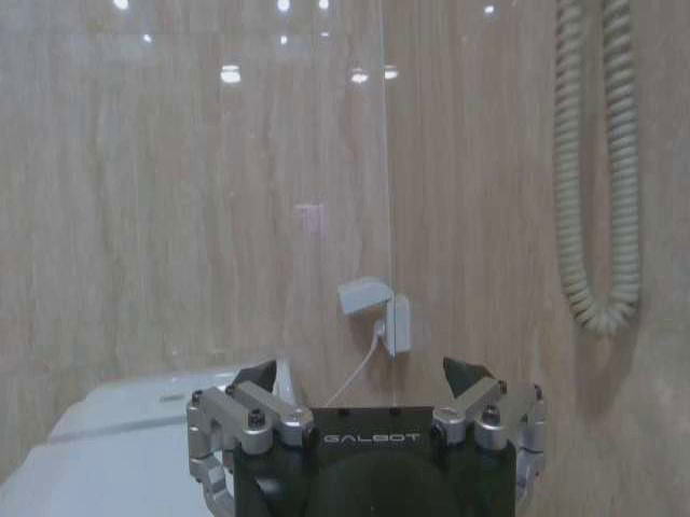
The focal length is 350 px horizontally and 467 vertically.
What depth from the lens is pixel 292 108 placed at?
2.516 ft

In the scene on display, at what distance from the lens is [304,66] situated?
30.19 inches

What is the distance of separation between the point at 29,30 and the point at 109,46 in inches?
5.69

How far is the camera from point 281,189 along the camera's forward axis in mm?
770

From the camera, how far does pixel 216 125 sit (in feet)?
2.442

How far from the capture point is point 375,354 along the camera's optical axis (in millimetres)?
816

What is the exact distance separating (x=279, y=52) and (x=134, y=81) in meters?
0.306

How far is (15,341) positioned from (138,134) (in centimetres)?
40.4

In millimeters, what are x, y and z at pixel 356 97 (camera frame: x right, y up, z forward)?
(20, 282, 785)

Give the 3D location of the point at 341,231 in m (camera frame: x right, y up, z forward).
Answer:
(-0.014, 0.056, 0.792)

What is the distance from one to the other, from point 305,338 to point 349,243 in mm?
191

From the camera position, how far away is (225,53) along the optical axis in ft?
2.434

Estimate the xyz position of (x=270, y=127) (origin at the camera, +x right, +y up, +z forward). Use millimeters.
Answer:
(-169, 224, 761)

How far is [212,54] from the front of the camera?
0.738m

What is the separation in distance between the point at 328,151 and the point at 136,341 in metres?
0.517

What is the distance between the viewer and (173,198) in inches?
29.04

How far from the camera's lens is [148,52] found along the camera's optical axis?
2.364 ft

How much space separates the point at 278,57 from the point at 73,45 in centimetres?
41.0
